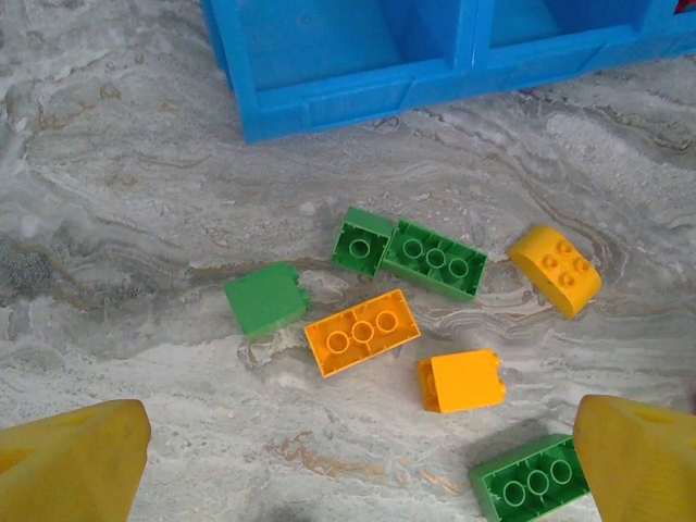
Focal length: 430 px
Held up as a printed transparency and seen from its printed side, which side of the green cube at x=264, y=299 would the square orange brick at x=462, y=382 be on, left or right?
Answer: right
Cutting away the image from the bottom up, is the square orange brick at x=462, y=382 gone before the long green brick at x=435, y=258?
Answer: yes
If the photo were cut along a vertical line running between the square orange brick at x=462, y=382 and the green cube at x=264, y=299, which piece would hold the green cube at x=264, y=299, the right or left one?
Answer: left
Which of the long green brick at x=435, y=258 or the square orange brick at x=462, y=382 sits with a smaller gap to the image's lower border?
Answer: the square orange brick
